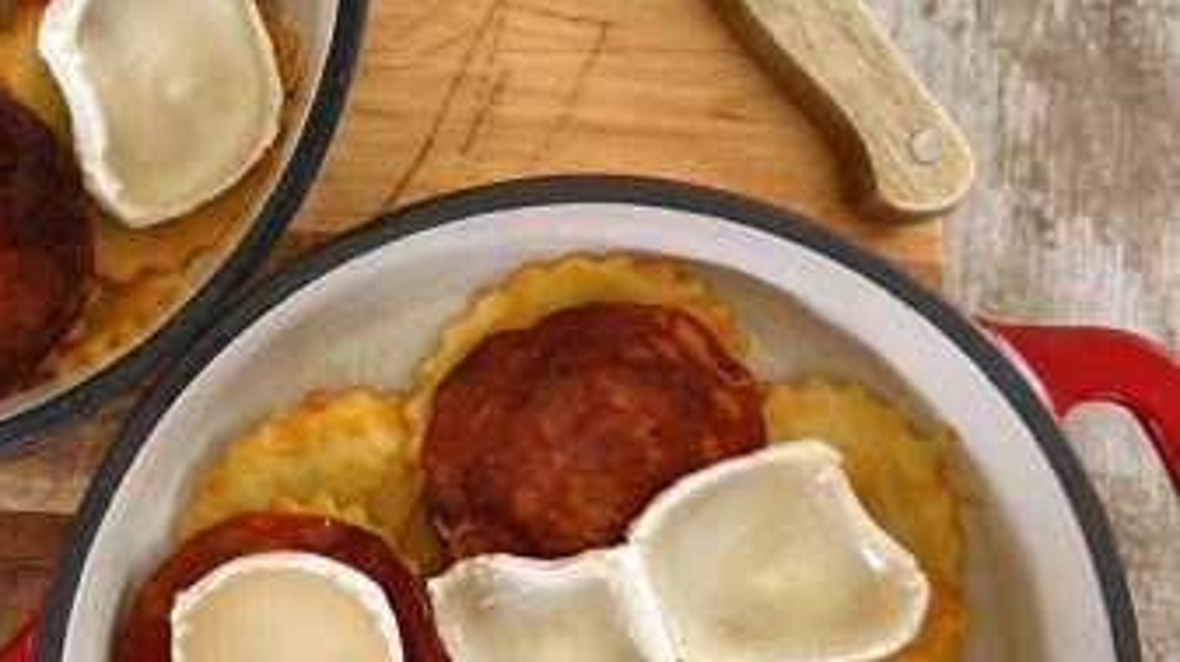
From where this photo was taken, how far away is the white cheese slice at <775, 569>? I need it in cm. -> 57.3
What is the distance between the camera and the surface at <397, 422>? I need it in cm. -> 59.3
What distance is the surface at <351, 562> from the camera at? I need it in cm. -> 57.4
